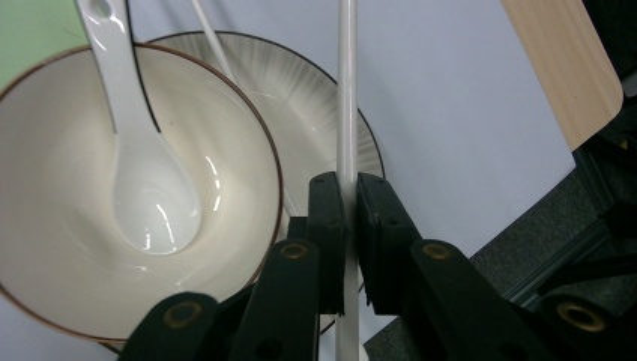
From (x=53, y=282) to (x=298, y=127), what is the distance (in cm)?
13.5

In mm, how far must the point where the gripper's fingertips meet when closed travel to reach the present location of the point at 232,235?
83

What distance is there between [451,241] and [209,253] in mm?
162

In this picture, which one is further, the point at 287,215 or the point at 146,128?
the point at 287,215

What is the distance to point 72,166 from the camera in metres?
0.14

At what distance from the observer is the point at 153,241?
0.17 m

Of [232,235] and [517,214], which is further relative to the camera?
[517,214]

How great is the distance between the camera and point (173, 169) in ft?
0.52

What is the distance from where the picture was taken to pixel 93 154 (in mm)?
148

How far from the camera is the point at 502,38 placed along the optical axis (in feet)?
0.77

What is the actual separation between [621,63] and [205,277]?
1403mm

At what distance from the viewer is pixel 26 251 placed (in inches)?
5.11

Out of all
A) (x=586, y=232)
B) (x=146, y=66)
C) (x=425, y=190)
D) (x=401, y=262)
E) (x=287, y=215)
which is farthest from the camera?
(x=586, y=232)

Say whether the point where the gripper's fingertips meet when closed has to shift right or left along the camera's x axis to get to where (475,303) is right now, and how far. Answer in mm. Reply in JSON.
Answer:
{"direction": "right", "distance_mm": 18}

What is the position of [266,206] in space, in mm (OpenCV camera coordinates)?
(-23, 11, 146)

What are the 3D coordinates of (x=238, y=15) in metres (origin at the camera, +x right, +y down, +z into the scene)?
(-0.048, -0.100, 0.197)

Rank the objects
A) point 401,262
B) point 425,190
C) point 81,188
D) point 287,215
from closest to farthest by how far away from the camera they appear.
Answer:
point 401,262 → point 81,188 → point 287,215 → point 425,190

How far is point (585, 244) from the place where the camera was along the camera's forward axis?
3.275ft

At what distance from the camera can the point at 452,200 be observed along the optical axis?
22.9cm

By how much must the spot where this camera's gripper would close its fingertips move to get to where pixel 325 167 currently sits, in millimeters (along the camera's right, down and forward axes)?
(-4, -16, 85)

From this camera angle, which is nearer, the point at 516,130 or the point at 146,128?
the point at 146,128

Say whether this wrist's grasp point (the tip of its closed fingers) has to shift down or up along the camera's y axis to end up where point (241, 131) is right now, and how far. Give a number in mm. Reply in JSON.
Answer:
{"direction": "up", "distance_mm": 31}

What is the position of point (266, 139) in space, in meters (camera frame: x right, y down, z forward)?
(-0.020, -0.017, 0.130)

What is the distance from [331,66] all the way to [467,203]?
13.5cm

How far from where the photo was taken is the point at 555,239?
3.206 ft

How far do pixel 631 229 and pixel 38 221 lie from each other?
134.1 centimetres
